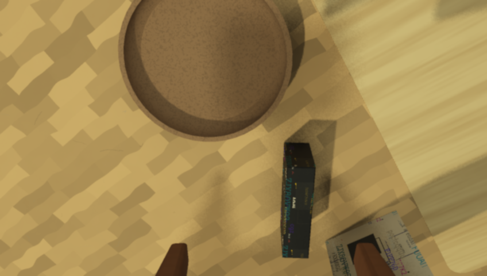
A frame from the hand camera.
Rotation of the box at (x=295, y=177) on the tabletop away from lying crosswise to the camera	90°
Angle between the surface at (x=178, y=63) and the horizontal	0°
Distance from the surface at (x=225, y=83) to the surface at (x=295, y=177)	8 centimetres
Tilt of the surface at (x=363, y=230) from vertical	0°
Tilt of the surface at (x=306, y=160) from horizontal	90°
